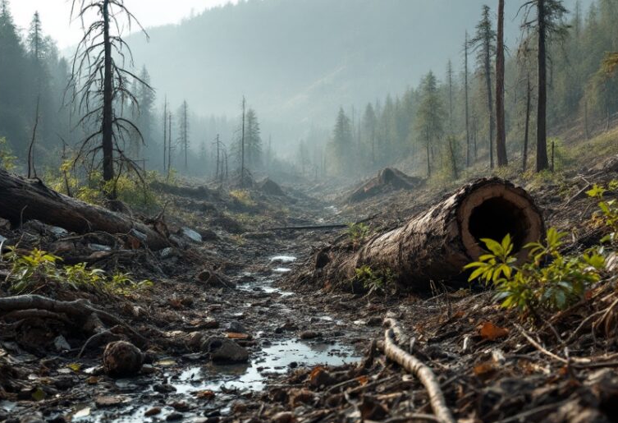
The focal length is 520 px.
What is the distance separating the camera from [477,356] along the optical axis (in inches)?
162

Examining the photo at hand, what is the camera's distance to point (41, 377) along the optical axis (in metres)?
4.64

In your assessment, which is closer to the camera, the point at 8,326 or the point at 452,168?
the point at 8,326

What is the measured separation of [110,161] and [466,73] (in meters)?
53.9

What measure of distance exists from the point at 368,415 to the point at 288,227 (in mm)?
19034

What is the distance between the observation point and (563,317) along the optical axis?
13.8 feet

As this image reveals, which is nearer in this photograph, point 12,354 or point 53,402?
point 53,402

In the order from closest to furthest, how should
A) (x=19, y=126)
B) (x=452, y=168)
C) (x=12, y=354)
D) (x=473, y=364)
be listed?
(x=473, y=364) → (x=12, y=354) → (x=452, y=168) → (x=19, y=126)

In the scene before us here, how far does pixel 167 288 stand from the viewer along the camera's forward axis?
9.51m

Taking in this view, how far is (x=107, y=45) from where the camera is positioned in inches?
576

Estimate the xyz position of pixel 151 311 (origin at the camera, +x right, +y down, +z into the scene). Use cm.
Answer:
(-226, 143, 732)

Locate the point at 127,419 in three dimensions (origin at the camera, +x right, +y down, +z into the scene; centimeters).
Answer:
(-140, 160, 394)

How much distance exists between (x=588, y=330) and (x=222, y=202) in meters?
30.5

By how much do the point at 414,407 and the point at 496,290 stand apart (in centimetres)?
352

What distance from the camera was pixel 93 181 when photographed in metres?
16.8

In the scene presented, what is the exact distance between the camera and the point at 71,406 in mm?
4165

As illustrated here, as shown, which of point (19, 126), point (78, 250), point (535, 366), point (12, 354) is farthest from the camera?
point (19, 126)

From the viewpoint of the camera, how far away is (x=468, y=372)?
3259 mm

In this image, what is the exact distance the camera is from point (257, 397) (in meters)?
4.33

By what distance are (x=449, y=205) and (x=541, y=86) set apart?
1634 cm

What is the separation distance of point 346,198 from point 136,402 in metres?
47.9

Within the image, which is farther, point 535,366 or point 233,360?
point 233,360

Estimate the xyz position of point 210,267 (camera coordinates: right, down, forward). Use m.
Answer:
(-2.27, 1.28, 11.79)
